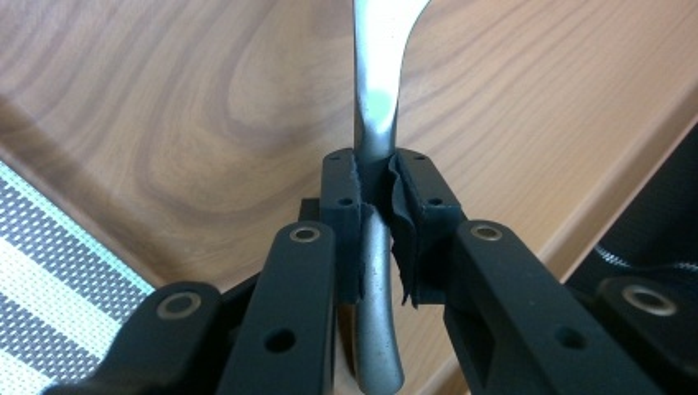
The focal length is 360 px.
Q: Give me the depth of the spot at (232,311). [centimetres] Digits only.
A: 6.8
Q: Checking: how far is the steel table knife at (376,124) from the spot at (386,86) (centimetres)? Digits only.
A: 1.0
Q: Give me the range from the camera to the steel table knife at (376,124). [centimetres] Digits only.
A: 9.7
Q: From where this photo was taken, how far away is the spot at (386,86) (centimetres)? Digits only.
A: 9.3
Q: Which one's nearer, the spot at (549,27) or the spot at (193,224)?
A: spot at (193,224)
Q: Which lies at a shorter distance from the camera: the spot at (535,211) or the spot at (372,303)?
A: spot at (372,303)
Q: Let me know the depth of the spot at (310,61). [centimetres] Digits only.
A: 12.1
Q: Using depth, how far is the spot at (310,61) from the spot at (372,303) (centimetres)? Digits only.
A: 8.1
